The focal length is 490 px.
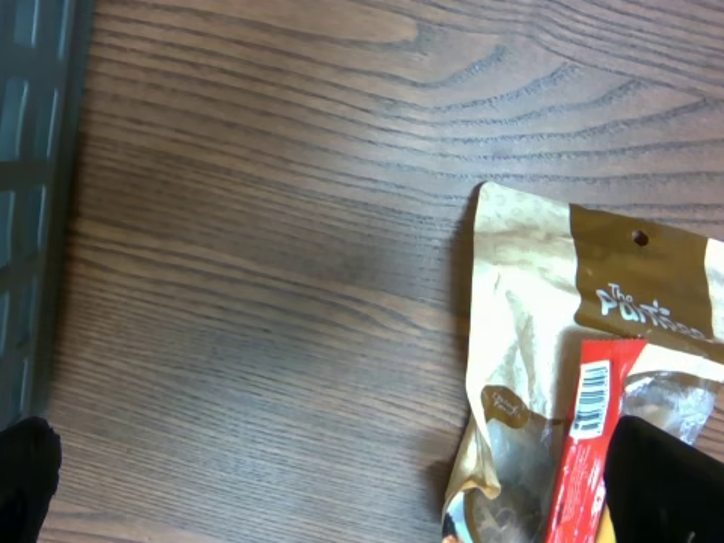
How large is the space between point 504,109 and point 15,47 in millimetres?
195

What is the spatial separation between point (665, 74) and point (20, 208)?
0.28 metres

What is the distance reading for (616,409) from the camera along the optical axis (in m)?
0.21

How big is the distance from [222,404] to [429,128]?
0.17 metres

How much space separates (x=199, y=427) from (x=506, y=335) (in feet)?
0.54

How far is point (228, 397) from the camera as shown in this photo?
0.831 feet

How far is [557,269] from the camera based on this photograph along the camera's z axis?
0.726 ft

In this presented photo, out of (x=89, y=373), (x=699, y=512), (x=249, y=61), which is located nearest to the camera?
(x=699, y=512)

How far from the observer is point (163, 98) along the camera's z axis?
0.22m

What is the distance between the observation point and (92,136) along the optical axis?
223 mm

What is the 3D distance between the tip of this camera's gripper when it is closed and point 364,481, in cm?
19.1

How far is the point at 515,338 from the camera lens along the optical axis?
224 millimetres

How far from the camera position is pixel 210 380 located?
0.824ft

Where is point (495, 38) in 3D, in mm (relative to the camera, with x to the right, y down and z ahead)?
(60, -105, 226)

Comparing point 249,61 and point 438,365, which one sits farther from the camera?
point 438,365

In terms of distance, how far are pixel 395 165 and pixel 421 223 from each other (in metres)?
0.03

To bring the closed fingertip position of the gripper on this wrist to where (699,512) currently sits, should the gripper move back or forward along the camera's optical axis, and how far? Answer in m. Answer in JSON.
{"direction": "back", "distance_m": 0.025}

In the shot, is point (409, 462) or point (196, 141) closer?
point (196, 141)

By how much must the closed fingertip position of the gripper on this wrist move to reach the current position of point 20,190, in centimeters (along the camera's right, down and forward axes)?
(-11.3, -6.3, 7.1)

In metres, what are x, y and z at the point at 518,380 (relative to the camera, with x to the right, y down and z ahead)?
(0.070, 0.050, 0.229)

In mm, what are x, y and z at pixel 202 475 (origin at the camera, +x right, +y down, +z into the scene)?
(-88, 113, 262)

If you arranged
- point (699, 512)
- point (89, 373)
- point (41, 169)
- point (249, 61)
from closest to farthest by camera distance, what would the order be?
1. point (699, 512)
2. point (41, 169)
3. point (249, 61)
4. point (89, 373)

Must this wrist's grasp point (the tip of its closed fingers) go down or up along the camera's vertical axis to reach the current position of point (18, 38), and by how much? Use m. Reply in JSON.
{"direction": "up", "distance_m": 0.108}

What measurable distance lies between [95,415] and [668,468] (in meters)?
0.26

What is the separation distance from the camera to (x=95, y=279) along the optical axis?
0.24m

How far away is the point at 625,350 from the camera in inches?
8.36

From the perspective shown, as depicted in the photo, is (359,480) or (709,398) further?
(359,480)
